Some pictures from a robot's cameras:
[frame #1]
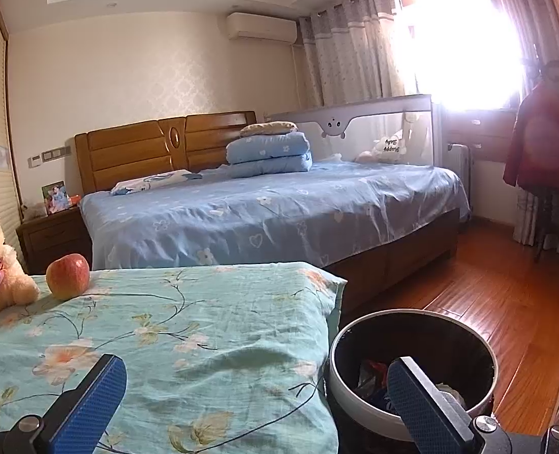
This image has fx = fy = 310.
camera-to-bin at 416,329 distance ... 0.4 m.
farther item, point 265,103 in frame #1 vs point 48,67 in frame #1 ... Point 265,103 in frame #1.
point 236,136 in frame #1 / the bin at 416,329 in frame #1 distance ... 2.9 m.
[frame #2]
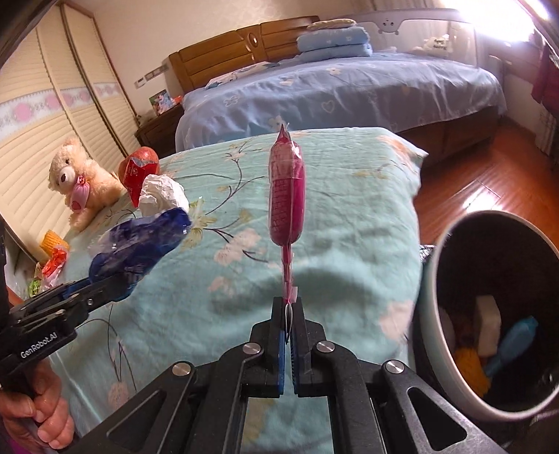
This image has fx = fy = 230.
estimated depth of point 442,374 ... 0.1 m.
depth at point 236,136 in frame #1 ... 3.0 m.
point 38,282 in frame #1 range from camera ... 0.6 m.
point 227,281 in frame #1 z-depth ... 0.5 m.
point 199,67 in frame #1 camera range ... 2.8 m.
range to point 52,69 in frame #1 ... 1.9 m.
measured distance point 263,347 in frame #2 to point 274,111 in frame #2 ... 0.5 m.
